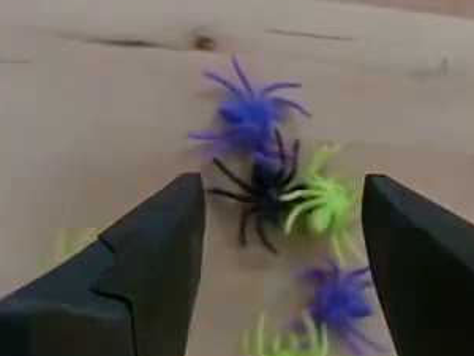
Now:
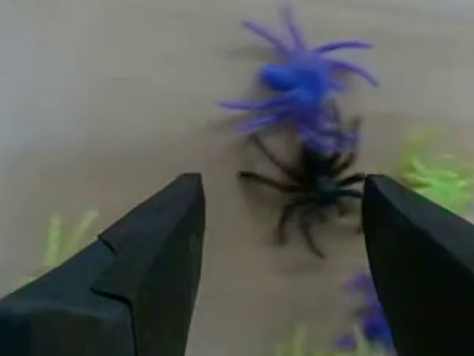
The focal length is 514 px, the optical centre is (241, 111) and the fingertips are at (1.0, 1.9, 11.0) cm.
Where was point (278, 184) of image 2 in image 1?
[237, 196]
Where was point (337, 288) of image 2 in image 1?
[290, 281]
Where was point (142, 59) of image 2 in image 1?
[125, 104]
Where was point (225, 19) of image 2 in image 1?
[189, 72]
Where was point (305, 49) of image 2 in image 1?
[253, 92]
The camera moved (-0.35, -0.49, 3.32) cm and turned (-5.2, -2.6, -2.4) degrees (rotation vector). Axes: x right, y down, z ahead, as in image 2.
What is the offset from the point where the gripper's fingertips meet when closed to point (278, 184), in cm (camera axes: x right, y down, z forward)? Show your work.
Same point in image 1: (237, 196)
Lens distortion: small
Corrected for the turn = (237, 196) rotated by (5.2, 2.6, 2.4) degrees = (258, 149)
Disparity in y = 149 - 184 = -35 px
Pixels from centre = 149 - 111 = 38 px
Depth = (focal length * move down - pixels from centre * move ahead) / disparity = (514 * (-0.49) - 38 * 3.32) / (-35) = (-251.86 - 126.16) / (-35) = -378.02 / (-35) = 10.8 cm
Right of the camera = (x - centre x) * depth / focal length = (278 - 241) * 10.8 / 514 = 0.8 cm
Down from the camera = (y - centre y) * depth / focal length = (184 - 111) * 10.8 / 514 = 1.5 cm
Offset = (right, down, depth) - fingertips = (0.8, 1.5, 10.8) - (1.0, 1.9, 11.0) = (-0.2, -0.4, -0.2) cm
Between the fingers? yes
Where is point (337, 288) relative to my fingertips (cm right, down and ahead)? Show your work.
Same point in image 1: (290, 281)
Lens distortion: small
Corrected for the turn = (290, 281) rotated by (5.2, 2.6, 2.4) degrees = (306, 234)
Disparity in y = 234 - 288 = -54 px
Pixels from centre = 234 - 111 = 123 px
Depth = (focal length * move down - pixels from centre * move ahead) / disparity = (514 * (-0.49) - 123 * 3.32) / (-54) = (-251.86 - 408.36) / (-54) = -660.22 / (-54) = 12.2 cm
Right of the camera = (x - centre x) * depth / focal length = (337 - 241) * 12.2 / 514 = 2.3 cm
Down from the camera = (y - centre y) * depth / focal length = (288 - 111) * 12.2 / 514 = 4.2 cm
Offset = (right, down, depth) - fingertips = (2.3, 4.2, 12.2) - (1.0, 1.9, 11.0) = (1.3, 2.3, 1.2) cm
Between the fingers? no
